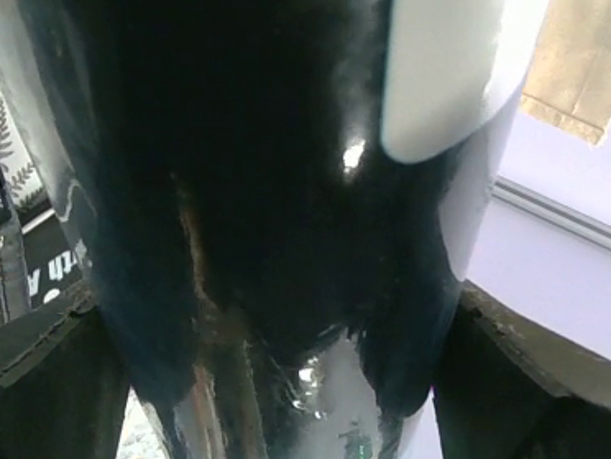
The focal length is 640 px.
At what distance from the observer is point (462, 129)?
7.6 cm

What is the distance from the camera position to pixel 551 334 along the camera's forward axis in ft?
0.323

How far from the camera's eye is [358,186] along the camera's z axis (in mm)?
75

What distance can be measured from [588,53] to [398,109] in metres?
0.363

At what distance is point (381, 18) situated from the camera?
2.41 inches

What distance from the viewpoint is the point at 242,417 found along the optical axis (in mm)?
106

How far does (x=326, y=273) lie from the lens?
8.4cm

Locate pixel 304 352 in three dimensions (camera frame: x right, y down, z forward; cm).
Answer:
(0.0, 1.8, 9.4)

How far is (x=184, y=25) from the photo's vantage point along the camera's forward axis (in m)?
0.059

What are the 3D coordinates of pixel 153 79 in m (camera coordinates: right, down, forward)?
(-0.015, -0.015, 0.063)

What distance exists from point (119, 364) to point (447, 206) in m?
0.073

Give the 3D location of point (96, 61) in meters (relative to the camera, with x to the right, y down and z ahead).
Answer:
(-0.021, -0.017, 0.063)

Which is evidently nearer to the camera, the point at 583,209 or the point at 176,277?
the point at 176,277

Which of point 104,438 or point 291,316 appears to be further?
point 104,438

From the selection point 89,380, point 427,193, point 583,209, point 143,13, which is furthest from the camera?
point 583,209

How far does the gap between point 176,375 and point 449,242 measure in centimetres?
4.7

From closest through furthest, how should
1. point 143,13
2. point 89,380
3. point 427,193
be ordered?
point 143,13 < point 427,193 < point 89,380

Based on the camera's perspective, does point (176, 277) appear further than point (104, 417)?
No

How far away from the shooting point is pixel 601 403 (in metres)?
0.068

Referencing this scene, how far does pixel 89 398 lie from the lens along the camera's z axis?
0.108m

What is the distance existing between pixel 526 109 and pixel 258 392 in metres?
0.373

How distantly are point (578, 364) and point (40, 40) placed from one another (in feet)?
0.252

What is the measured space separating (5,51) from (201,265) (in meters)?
0.034
